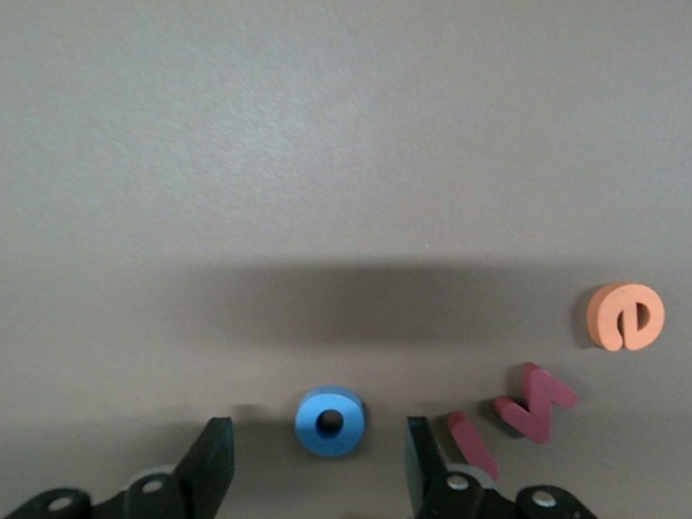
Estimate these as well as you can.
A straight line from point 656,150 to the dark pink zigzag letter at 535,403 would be four inches long.
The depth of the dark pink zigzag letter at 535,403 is seven inches.
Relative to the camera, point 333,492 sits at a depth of seven inches.
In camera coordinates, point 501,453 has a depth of seven inches.
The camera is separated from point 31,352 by six inches.
